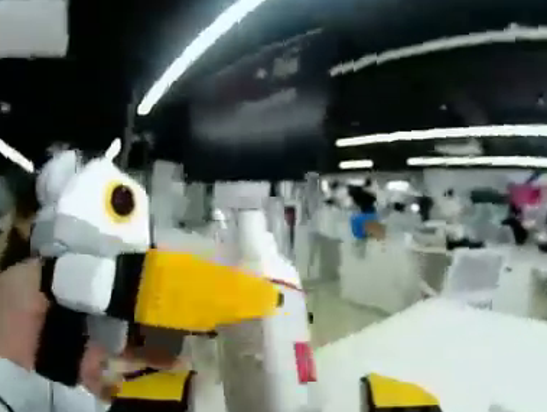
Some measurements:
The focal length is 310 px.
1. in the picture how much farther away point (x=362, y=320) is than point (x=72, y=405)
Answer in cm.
221.0 cm.
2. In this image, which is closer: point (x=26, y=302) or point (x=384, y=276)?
Point (x=26, y=302).
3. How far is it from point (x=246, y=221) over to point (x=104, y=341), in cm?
12.0 cm.
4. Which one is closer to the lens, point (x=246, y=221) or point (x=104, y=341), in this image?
Point (x=246, y=221).
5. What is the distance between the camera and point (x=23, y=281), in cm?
13.1 cm.
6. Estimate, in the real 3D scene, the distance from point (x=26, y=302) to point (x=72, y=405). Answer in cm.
45.8 cm.
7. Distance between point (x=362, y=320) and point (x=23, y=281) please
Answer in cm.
283.1 cm.
